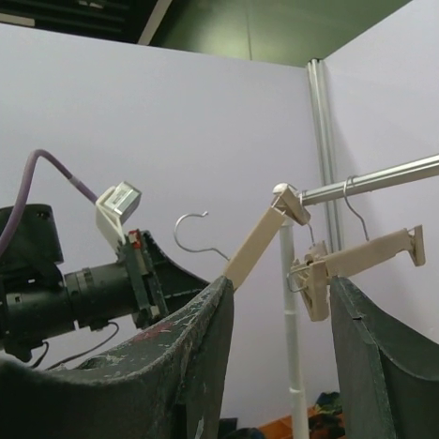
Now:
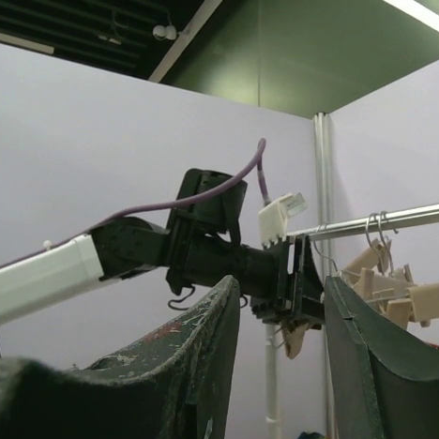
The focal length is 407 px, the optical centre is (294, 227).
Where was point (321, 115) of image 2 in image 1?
[314, 62]
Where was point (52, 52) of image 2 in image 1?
[34, 25]
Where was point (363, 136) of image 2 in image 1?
[361, 81]
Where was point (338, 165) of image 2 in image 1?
[337, 116]
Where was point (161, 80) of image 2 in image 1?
[150, 42]
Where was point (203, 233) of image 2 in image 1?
moved
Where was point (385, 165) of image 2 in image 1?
[387, 111]
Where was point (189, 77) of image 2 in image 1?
[178, 36]
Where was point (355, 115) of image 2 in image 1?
[351, 59]
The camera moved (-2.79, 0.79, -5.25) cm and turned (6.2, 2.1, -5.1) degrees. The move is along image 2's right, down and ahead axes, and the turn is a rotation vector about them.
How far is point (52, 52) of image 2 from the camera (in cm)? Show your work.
Match in image 1: (34, 25)
Lens distortion: small
Without the rotation = (34, 25) rotated by (-6.2, -2.1, 5.1) degrees = (43, 51)
Parallax in x = 43 − 52 = -9 px, too small to triangulate
Depth ≈ 253.4 cm
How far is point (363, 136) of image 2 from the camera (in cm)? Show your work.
Match in image 1: (361, 81)
Lens distortion: small
Without the rotation = (361, 81) rotated by (-6.2, -2.1, 5.1) degrees = (354, 135)
Parallax in x = 354 − 363 = -9 px, too small to triangulate
Depth ≈ 105.2 cm
